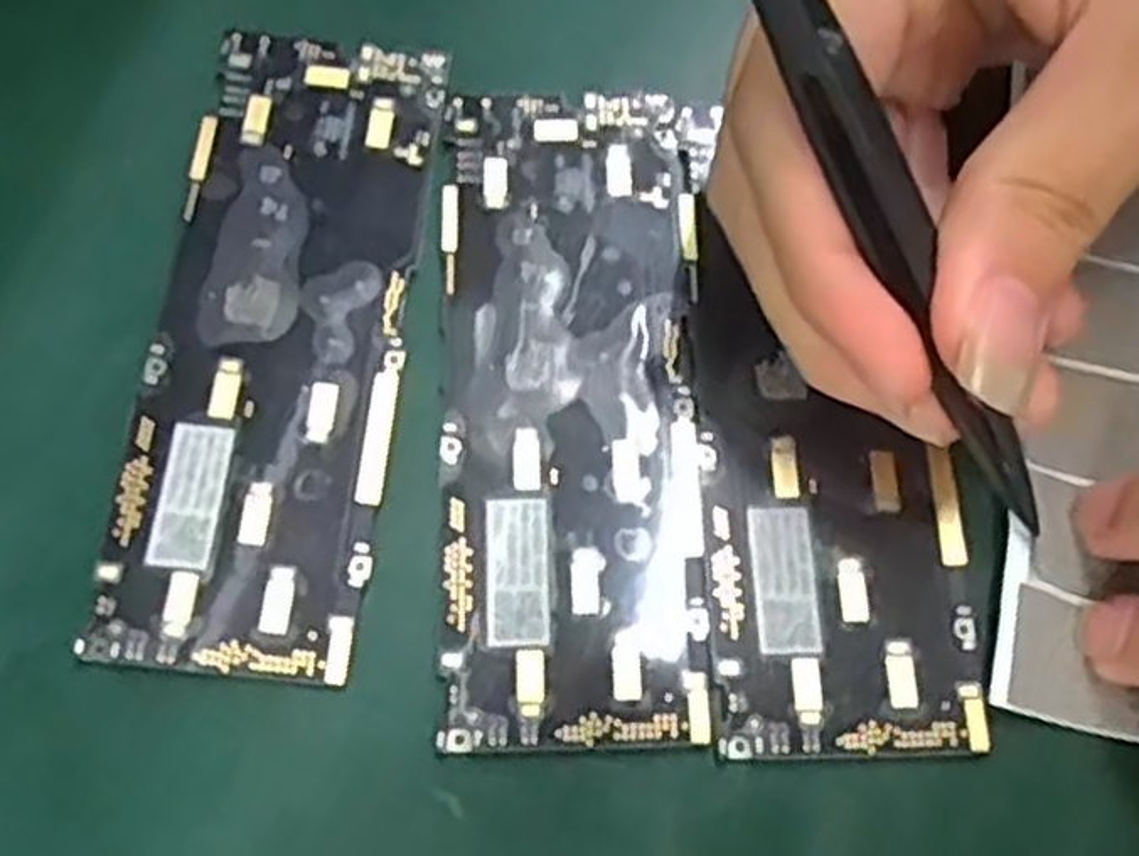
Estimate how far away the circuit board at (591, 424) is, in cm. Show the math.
Opposite edges: (587, 93), (587, 752)
Actual span ≈ 11.7 cm
Span in the image = 752 − 93 = 659 px
Focal length ≈ 1190 px
Depth = focal length × actual span ÷ span in the image = 1190 × 11.7 ÷ 659 = 21.1 cm
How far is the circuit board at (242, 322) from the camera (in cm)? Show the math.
Opposite edges: (371, 44), (221, 677)
Actual span ≈ 11.7 cm
Span in the image = √((371 − 221)² + (677 − 44)²) = 651 px
Depth = focal length × actual span ÷ span in the image = 1190 × 11.7 ÷ 651 = 21.4 cm
